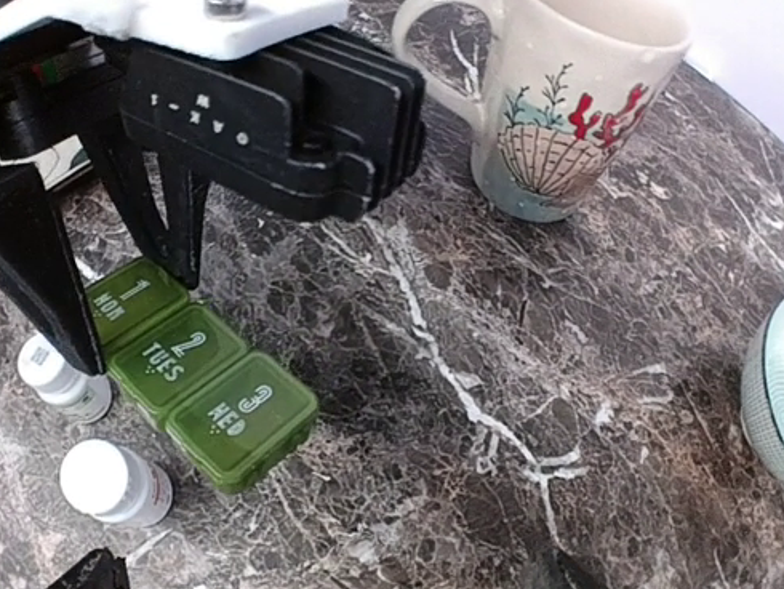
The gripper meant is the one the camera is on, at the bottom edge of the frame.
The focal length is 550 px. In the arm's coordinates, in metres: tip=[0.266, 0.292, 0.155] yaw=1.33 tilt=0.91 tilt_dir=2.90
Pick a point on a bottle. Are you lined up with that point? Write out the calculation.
Bottle: pixel (108, 480)
Going straight down, the gripper lands at: (325, 570)
Offset right in the picture ≈ -0.080 m
Offset up in the picture ≈ 0.030 m
Picture right, in the arm's axes = (cos(yaw), sin(yaw)) = (cos(1.33), sin(1.33)) = (0.238, 0.971)
Picture up, in the arm's axes = (-sin(yaw), cos(yaw)) = (-0.971, 0.238)
Move = offset right × picture right + offset up × picture up = -0.080 × (0.238, 0.971) + 0.030 × (-0.971, 0.238) = (-0.048, -0.071) m
Goal = tip + move = (0.266, 0.292) + (-0.048, -0.071) = (0.218, 0.221) m
Length of the move = √((-0.048)² + (-0.071)²) = 0.086 m
Lined up (within 0.02 m)? 0.086 ≥ 0.02, so no
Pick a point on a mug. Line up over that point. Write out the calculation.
Mug: pixel (588, 32)
Going straight down, the gripper lands at: (325, 570)
Offset right in the picture ≈ 0.101 m
Offset up in the picture ≈ 0.176 m
Picture right, in the arm's axes = (cos(yaw), sin(yaw)) = (cos(1.33), sin(1.33)) = (0.238, 0.971)
Picture up, in the arm's axes = (-sin(yaw), cos(yaw)) = (-0.971, 0.238)
Move = offset right × picture right + offset up × picture up = 0.101 × (0.238, 0.971) + 0.176 × (-0.971, 0.238) = (-0.147, 0.140) m
Goal = tip + move = (0.266, 0.292) + (-0.147, 0.140) = (0.119, 0.432) m
Length of the move = √((-0.147)² + 0.140²) = 0.203 m
Already lined up (within 0.02 m)? 0.203 ≥ 0.02, so no
